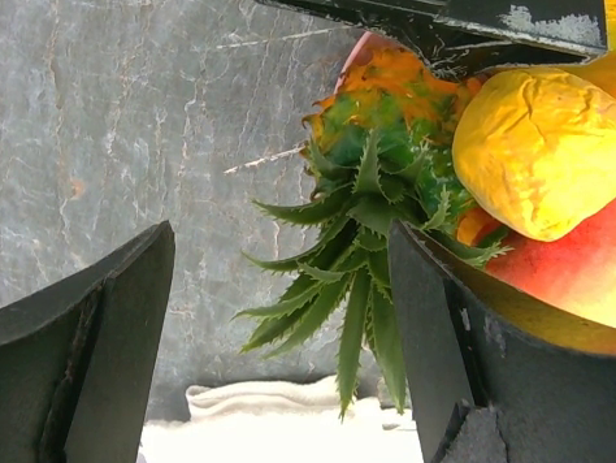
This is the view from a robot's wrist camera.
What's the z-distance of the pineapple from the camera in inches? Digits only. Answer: 8.1
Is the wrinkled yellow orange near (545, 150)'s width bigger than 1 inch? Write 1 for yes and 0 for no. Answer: 1
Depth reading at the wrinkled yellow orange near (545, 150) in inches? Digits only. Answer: 6.8
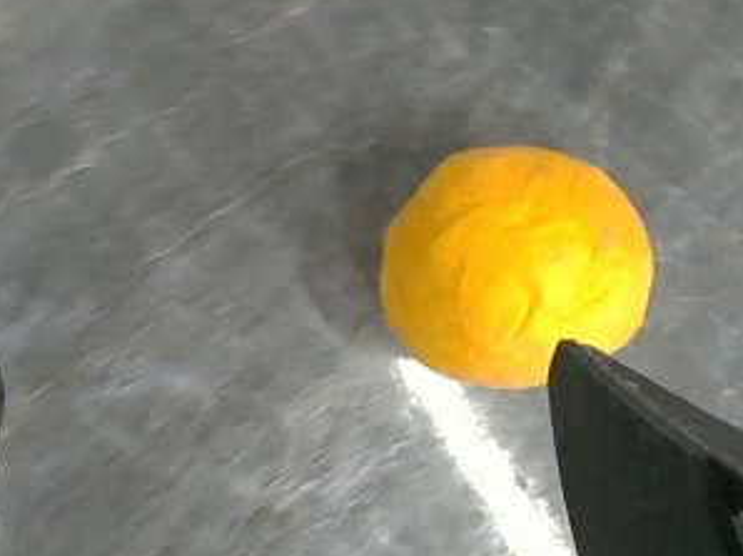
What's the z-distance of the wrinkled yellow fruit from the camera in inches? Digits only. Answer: 8.6
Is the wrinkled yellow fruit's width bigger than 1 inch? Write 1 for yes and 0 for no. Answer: 1
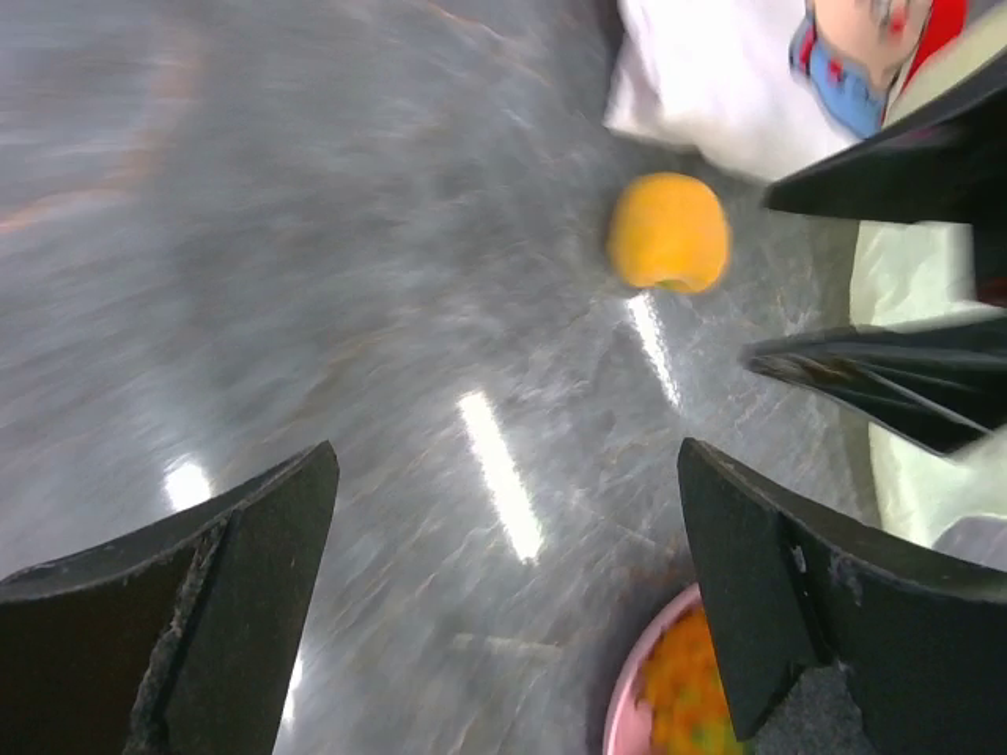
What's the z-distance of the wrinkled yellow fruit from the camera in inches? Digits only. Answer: 12.1
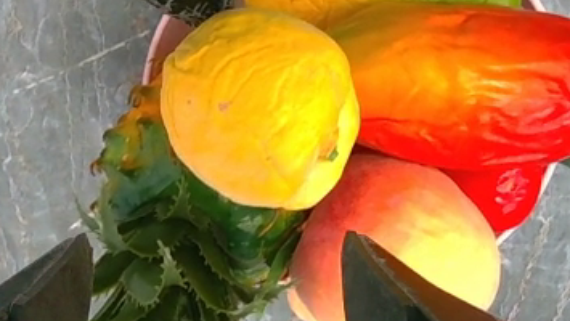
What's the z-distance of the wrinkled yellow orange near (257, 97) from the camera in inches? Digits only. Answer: 6.7
